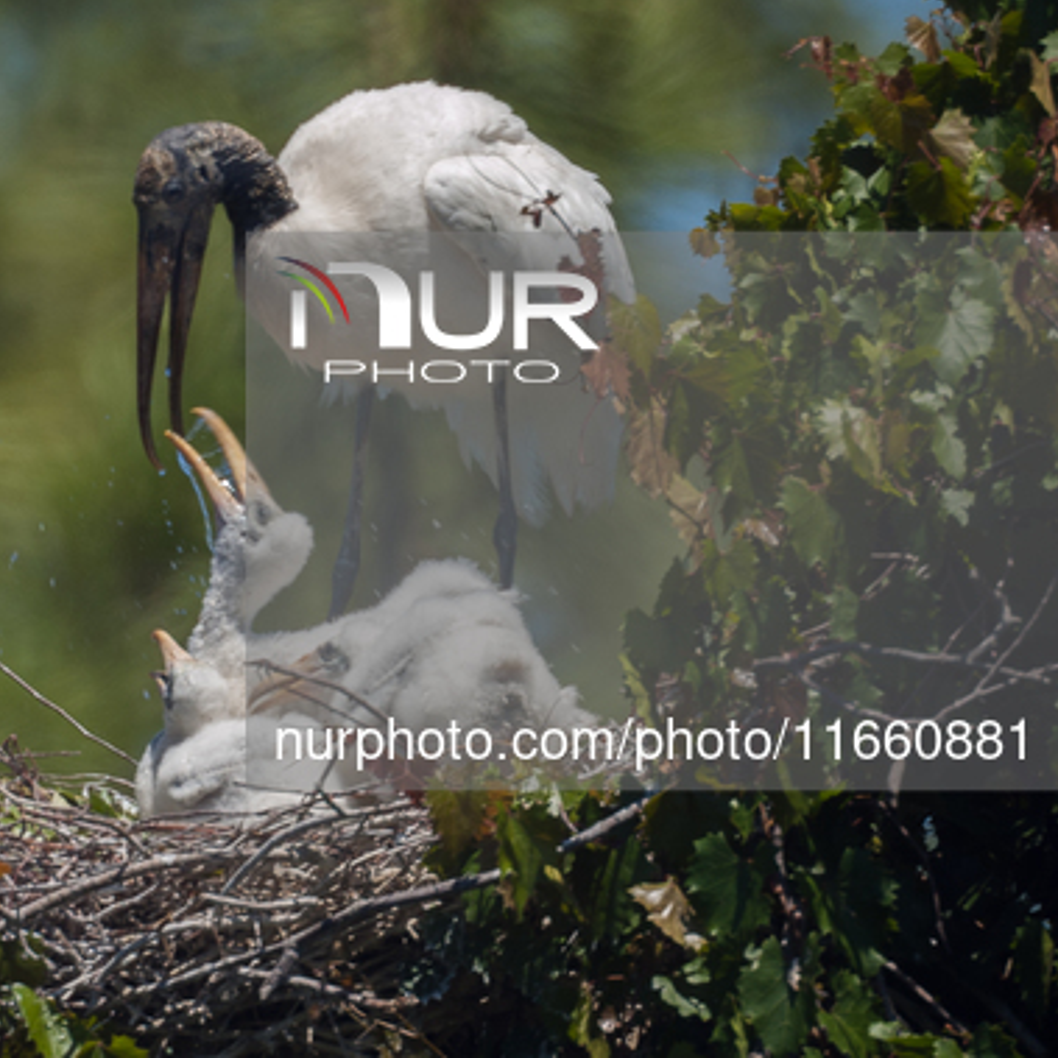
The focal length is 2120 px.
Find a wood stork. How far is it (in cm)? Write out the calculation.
Pixel: (386, 191)
Edge pixels: (168, 129), (615, 414)
Apparent span = sqrt((615 - 168)**2 + (414 - 129)**2) = 530 px
Physical span ~ 44.0 cm
Distance from the camera = focal length * physical span / apparent span = 2120 * 44.0 / 530 = 176.0 cm
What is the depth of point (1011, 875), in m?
1.065
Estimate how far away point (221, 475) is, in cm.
152.8
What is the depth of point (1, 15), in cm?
212.6
